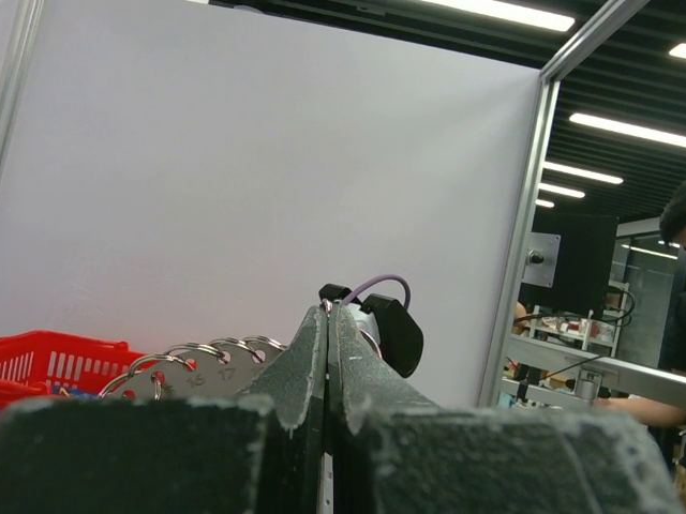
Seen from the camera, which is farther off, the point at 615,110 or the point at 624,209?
the point at 624,209
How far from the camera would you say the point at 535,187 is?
approximately 0.88 metres
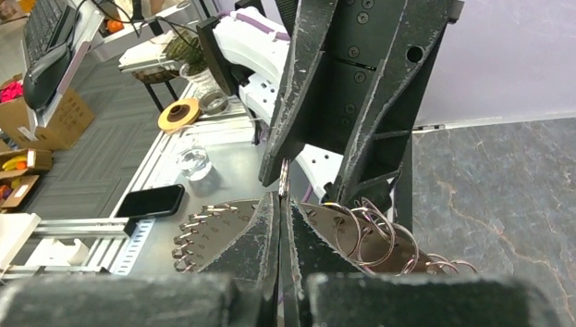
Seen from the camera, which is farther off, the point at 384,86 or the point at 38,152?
the point at 38,152
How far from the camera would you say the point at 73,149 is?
approximately 2.75 metres
